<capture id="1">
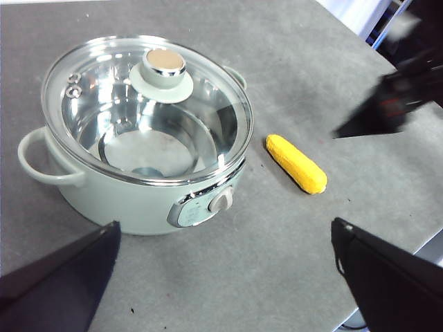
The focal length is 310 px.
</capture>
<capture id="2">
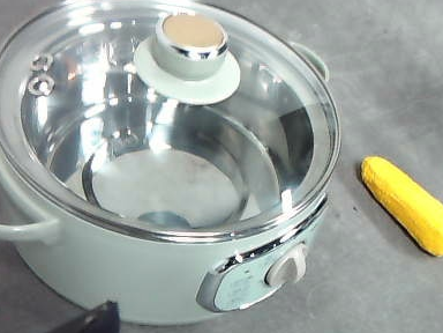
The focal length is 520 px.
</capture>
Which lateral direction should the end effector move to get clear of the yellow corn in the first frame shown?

left

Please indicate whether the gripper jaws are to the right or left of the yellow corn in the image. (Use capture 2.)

left

